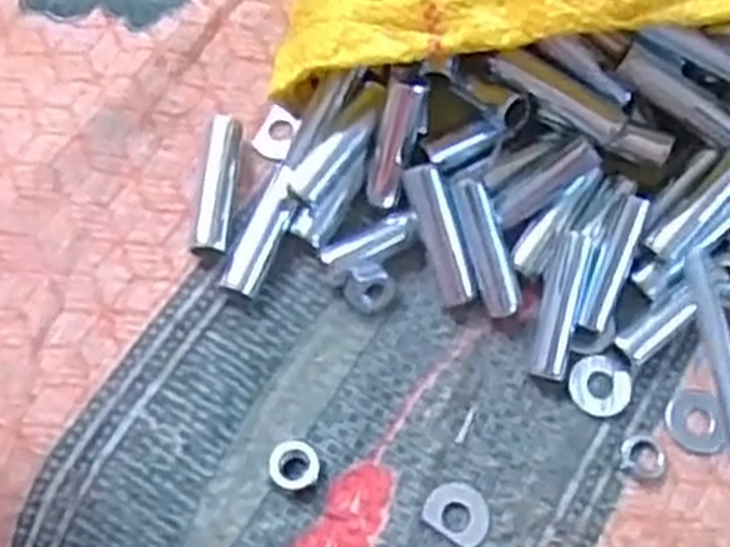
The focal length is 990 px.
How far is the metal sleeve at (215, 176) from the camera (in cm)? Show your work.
Edges: (229, 115), (207, 253)
Real span ≈ 4.2 cm
Span in pixels = √((229 − 207)² + (253 − 115)²) = 140 px
Distance = focal length × real span ÷ span in pixels = 990 × 4.2 ÷ 140 = 29.7 cm
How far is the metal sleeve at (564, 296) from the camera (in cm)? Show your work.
Edges: (576, 230), (544, 379)
Real span ≈ 4.5 cm
Span in pixels = √((576 − 544)² + (379 − 230)²) = 152 px
Distance = focal length × real span ÷ span in pixels = 990 × 4.5 ÷ 152 = 29.3 cm
